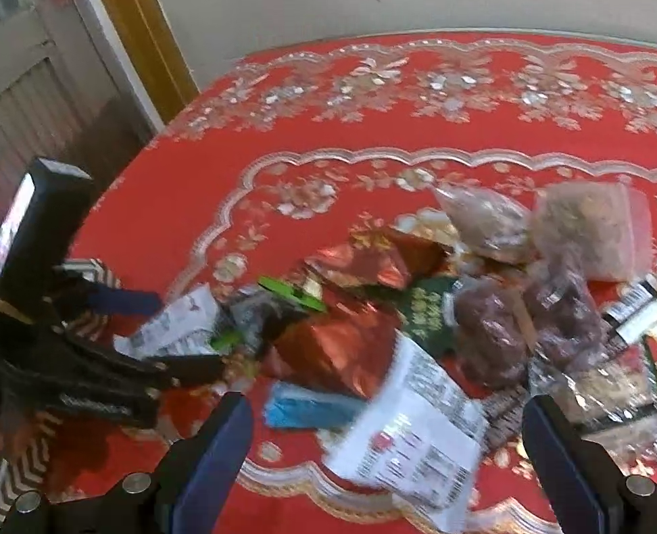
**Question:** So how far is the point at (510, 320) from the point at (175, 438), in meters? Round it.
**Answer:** 0.20 meters

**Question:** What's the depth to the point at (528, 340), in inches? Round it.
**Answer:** 7 inches

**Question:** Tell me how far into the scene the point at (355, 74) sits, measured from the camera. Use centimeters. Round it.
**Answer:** 47 centimeters

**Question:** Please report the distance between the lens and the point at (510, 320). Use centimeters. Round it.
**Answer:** 17 centimeters

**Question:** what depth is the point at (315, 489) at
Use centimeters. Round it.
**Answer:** 19 centimeters

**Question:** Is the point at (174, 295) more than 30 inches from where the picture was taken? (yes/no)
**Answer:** no

